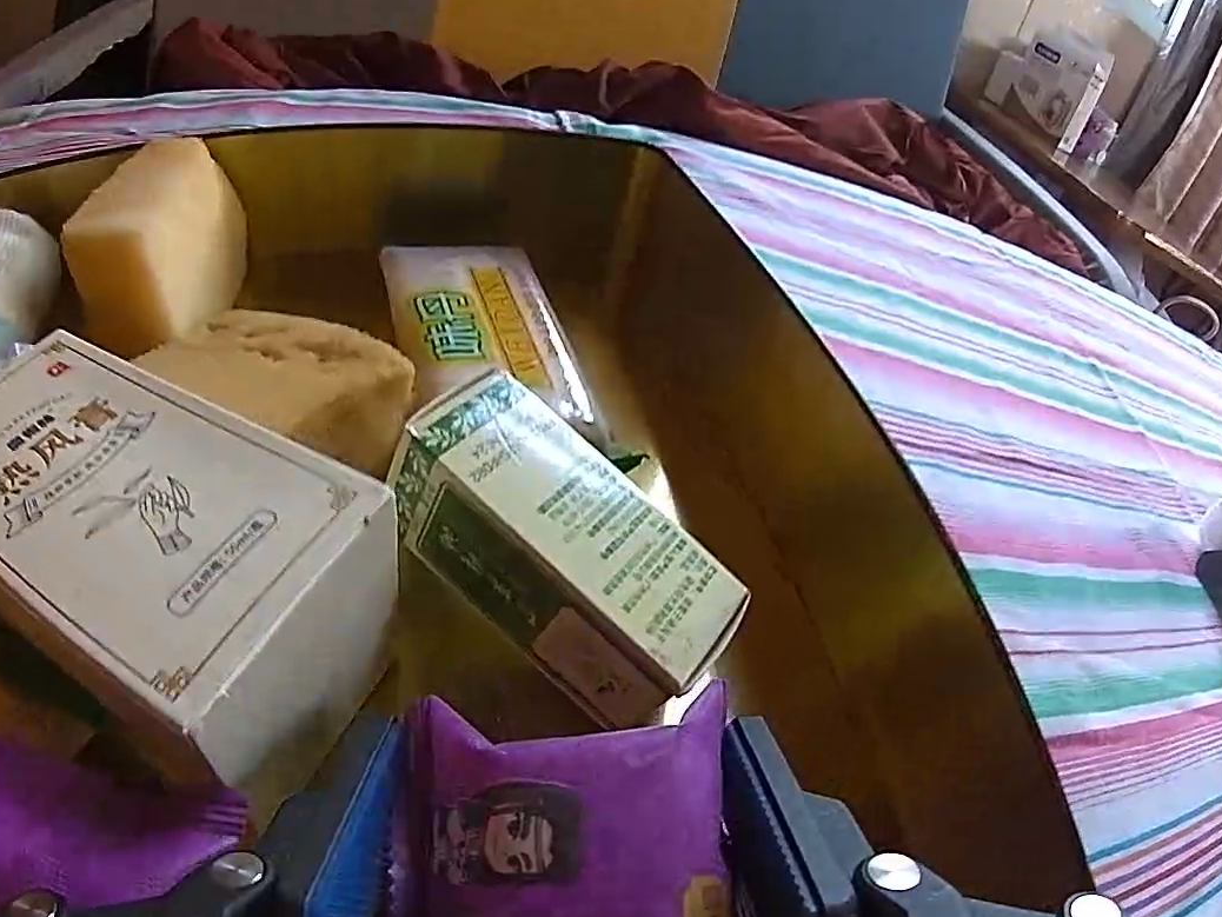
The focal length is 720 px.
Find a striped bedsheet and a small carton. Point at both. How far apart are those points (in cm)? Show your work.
Striped bedsheet: pixel (1064, 430), depth ~ 30.1 cm
Small carton: pixel (509, 504), depth ~ 12.8 cm
Gap across the image ~ 27.0 cm
Depth gap = 30.1 - 12.8 = 17.3 cm
Straight-line distance = sqrt(gap across the image**2 + depth gap**2) = sqrt(27.0**2 + 17.3**2) = 32.1 cm
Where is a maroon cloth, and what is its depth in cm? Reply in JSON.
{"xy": [869, 143], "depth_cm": 54.2}
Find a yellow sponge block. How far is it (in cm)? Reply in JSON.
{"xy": [155, 244], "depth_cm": 15.8}
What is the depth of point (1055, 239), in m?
0.617
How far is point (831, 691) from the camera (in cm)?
16.9
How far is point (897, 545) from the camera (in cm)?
14.9
